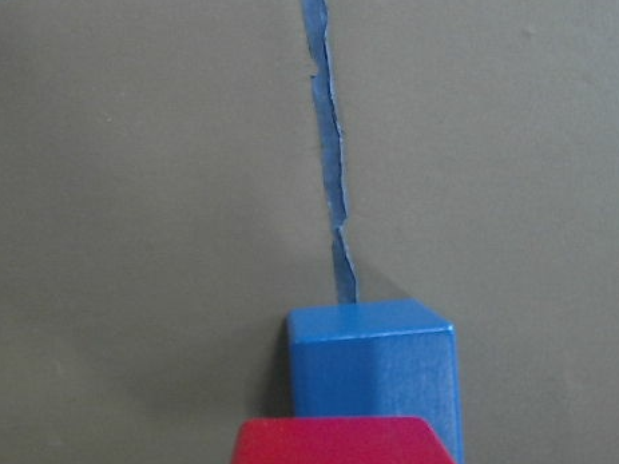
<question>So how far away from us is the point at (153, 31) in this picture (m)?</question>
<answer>In camera coordinates, the point at (153, 31) has a depth of 0.227 m.</answer>
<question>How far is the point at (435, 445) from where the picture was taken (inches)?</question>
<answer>The point at (435, 445) sits 5.8 in from the camera.</answer>
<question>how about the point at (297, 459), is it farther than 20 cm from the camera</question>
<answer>no</answer>
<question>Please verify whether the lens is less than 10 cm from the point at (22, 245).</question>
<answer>no</answer>
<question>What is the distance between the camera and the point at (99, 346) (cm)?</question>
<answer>The point at (99, 346) has a depth from the camera of 23.1 cm.</answer>
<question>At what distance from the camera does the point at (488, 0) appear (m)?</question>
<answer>Measured from the camera, the point at (488, 0) is 0.236 m away.</answer>
